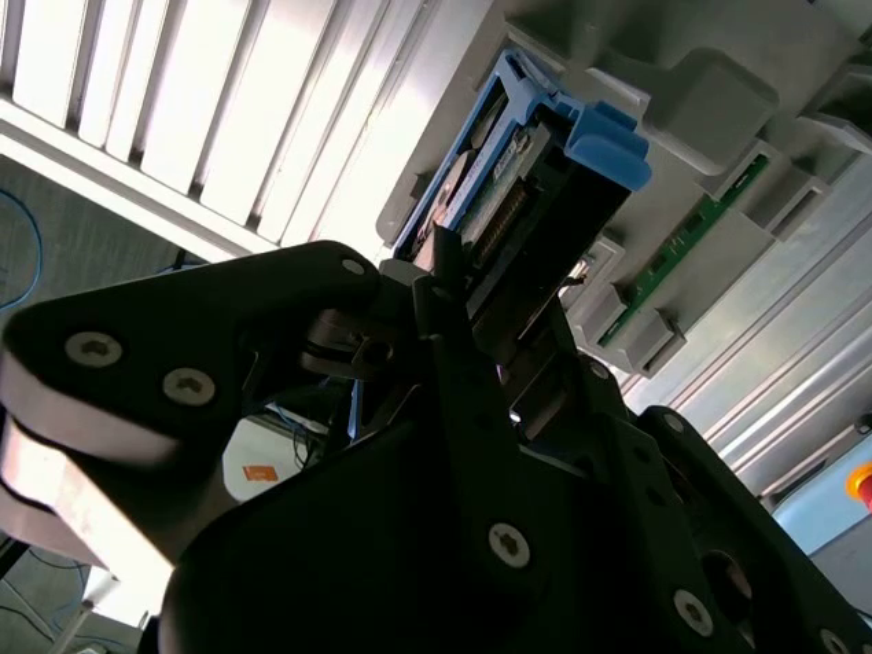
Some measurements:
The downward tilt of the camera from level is 58°.
